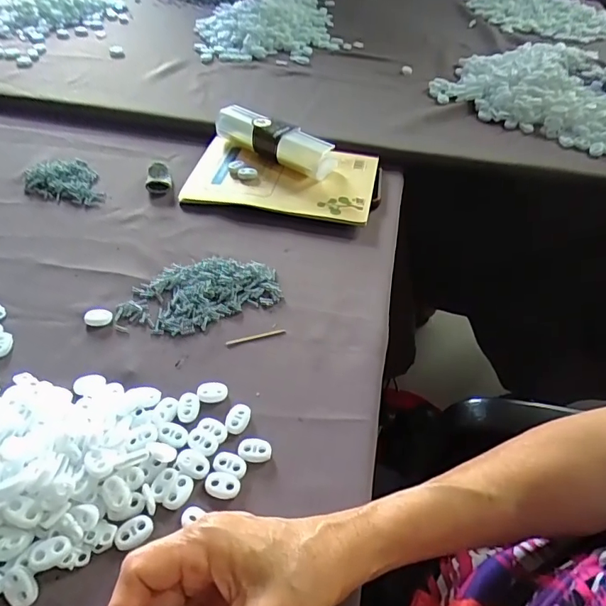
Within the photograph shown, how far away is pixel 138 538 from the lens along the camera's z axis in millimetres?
286

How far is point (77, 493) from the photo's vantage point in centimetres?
29.3

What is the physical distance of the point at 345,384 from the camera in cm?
37.1

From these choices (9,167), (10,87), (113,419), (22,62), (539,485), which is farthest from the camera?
(22,62)

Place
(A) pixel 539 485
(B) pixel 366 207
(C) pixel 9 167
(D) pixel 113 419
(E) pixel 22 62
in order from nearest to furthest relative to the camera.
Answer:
(A) pixel 539 485 < (D) pixel 113 419 < (B) pixel 366 207 < (C) pixel 9 167 < (E) pixel 22 62

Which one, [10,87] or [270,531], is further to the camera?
[10,87]

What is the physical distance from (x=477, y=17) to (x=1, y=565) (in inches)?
46.70

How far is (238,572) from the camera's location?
22.4 centimetres

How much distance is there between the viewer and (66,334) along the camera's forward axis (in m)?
0.401

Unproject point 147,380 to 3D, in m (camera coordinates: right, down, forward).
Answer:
(-0.119, 0.059, 0.367)

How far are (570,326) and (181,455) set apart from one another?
637mm

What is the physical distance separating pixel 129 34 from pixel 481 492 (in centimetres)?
94.2

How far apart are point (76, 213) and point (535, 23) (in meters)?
1.011

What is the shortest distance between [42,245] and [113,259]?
0.263 feet

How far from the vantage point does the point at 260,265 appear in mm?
458

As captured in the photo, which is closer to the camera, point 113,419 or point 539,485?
point 539,485

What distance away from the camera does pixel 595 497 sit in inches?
11.14

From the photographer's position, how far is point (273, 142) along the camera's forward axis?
1.850 feet

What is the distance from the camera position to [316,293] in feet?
1.453

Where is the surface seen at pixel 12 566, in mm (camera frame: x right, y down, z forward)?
(-163, 148, 269)

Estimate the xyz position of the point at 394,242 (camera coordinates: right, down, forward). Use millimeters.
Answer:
(95, -63, 496)

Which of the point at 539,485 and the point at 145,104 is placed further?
the point at 145,104

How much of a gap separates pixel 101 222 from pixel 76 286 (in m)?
0.098
